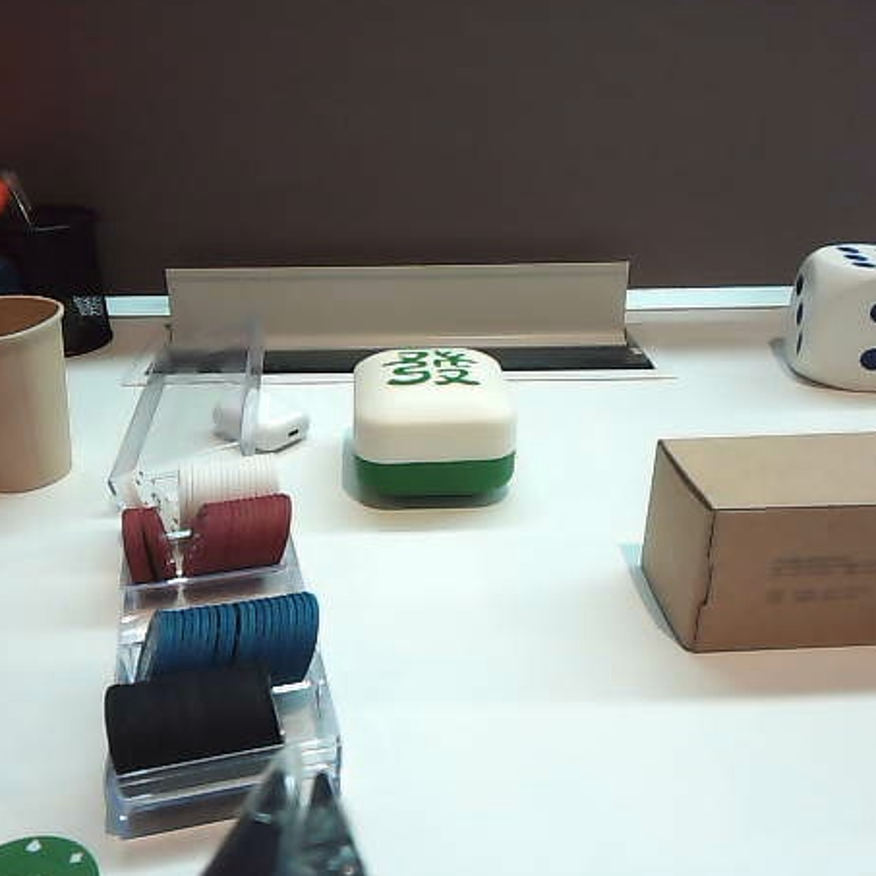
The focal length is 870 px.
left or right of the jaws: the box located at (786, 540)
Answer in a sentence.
In this image, the box located at (786, 540) sits on the gripper's right.
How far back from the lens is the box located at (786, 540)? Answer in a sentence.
The distance between the lens and the box located at (786, 540) is 34.0cm.
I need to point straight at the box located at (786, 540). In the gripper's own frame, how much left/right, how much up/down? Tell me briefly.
Go 16.4cm to the right and 11.4cm down.
